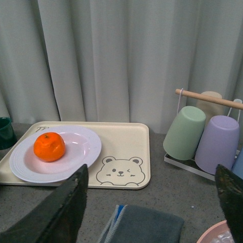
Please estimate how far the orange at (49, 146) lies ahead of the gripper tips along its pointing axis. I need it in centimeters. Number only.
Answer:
32.2
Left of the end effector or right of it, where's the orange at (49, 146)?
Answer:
left
